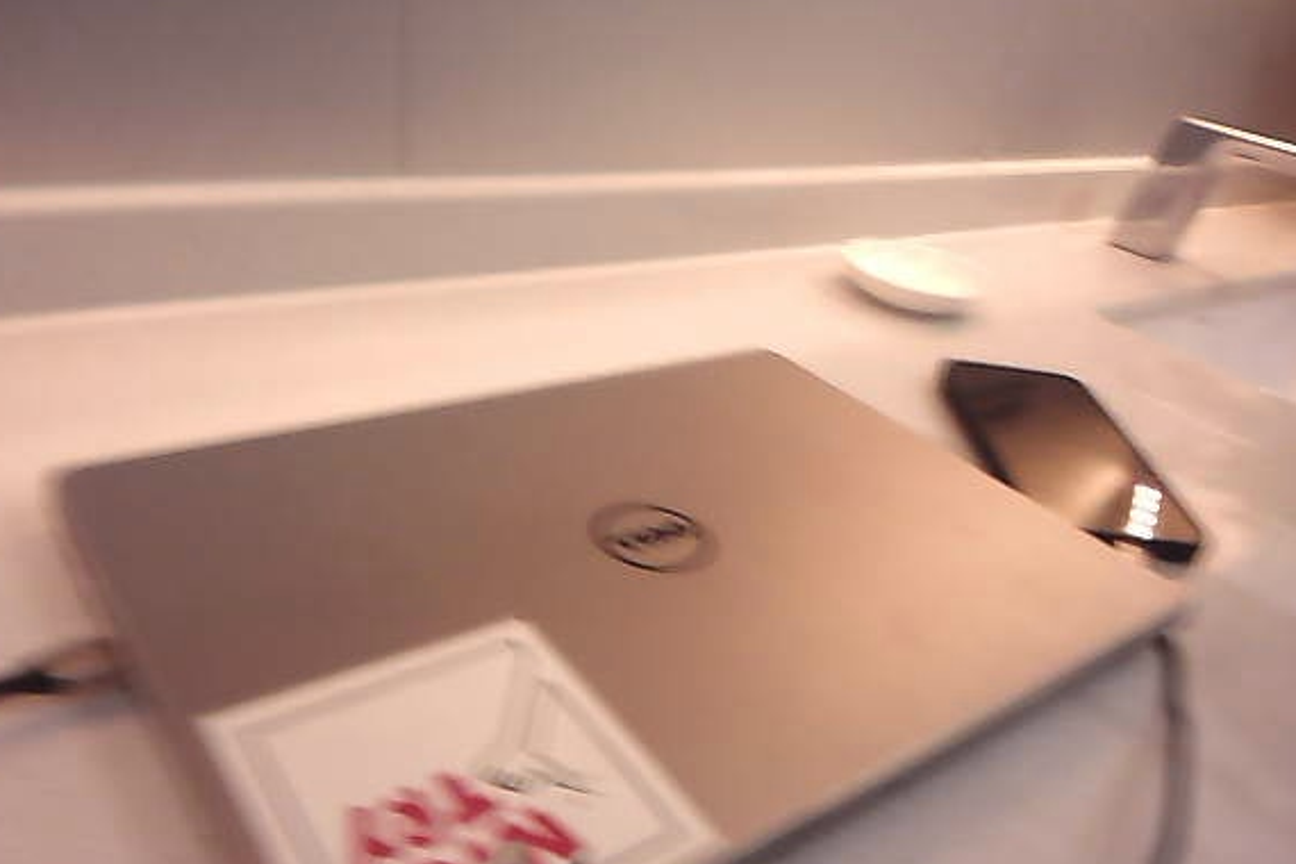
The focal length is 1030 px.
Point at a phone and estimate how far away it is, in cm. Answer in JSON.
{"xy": [1067, 455], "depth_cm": 49.0}
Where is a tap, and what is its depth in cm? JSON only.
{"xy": [1194, 169], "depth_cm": 83.7}
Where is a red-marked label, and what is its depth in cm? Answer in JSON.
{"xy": [453, 821], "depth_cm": 23.9}
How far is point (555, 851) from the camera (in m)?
0.24
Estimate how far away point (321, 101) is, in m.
0.50
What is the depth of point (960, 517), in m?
0.40
